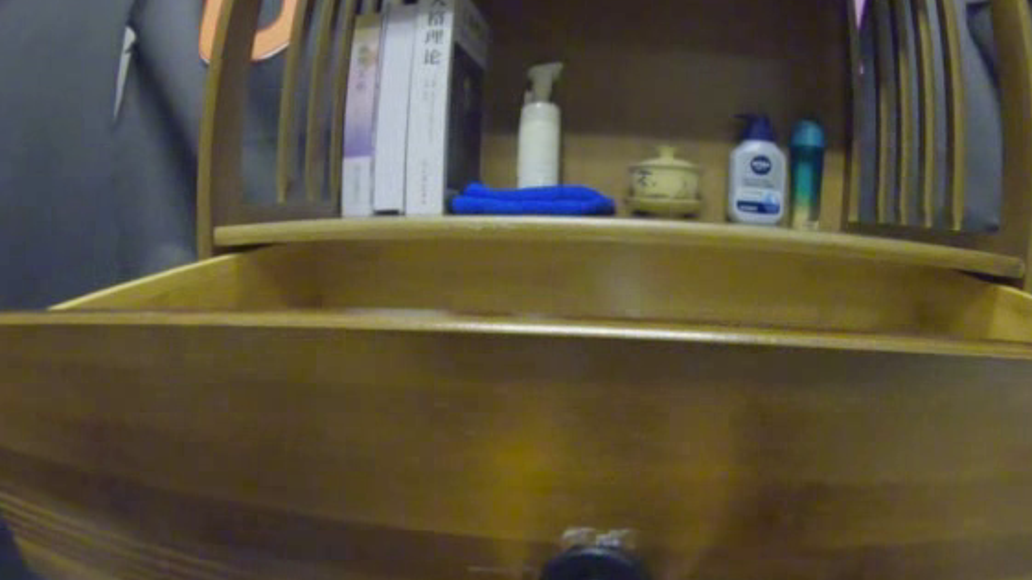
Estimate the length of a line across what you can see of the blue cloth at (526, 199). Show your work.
Actual size ≈ 15.0 cm
Edges: (451, 199), (611, 199)
Size in pixels = 611 - 451 = 160 px
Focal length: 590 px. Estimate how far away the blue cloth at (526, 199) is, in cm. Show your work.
Depth = focal length * actual size / size in pixels = 590 * 15.0 / 160 = 55.3 cm
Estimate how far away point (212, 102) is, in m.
0.297
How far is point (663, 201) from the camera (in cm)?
57.4
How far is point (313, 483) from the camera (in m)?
0.144
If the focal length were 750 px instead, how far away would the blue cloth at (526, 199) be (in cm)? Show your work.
Depth = focal length * actual size / size in pixels = 750 * 15.0 / 160 = 70.3 cm
